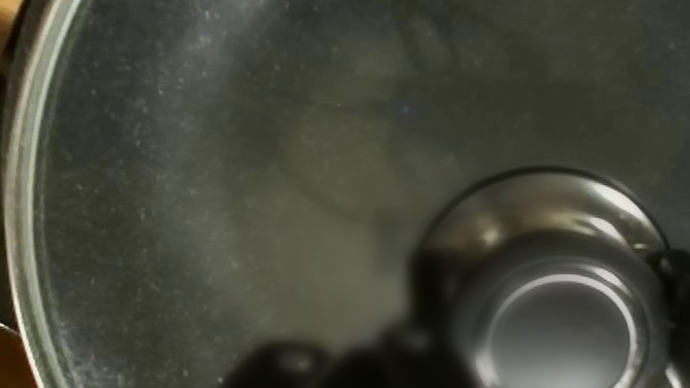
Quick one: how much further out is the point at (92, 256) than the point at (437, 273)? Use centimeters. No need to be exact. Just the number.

9

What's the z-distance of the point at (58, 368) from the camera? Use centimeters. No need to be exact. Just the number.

23

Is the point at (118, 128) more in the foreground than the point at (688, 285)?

No.

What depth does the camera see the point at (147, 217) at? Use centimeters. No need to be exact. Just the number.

24

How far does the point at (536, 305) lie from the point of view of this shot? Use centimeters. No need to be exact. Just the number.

16

